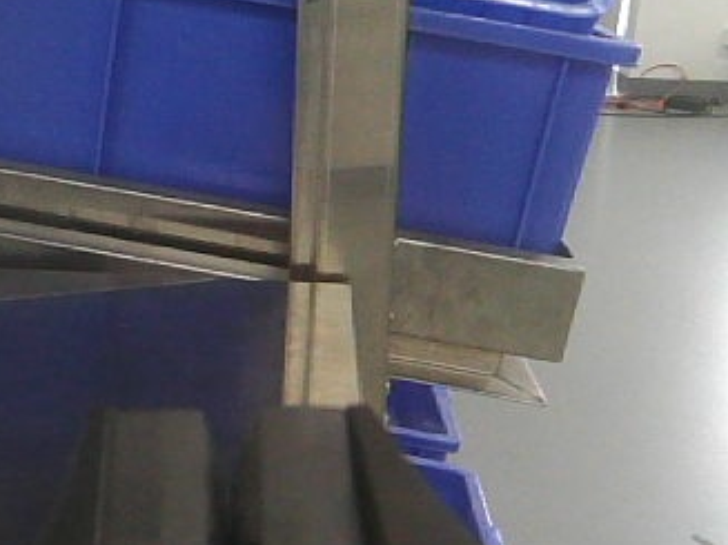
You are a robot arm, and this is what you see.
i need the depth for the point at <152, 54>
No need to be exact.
699 millimetres.

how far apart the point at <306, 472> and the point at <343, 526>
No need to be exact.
8 millimetres.

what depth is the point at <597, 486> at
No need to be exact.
1878 millimetres.

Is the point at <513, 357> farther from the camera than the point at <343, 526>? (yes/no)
Yes.

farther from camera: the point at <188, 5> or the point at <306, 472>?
The point at <188, 5>.

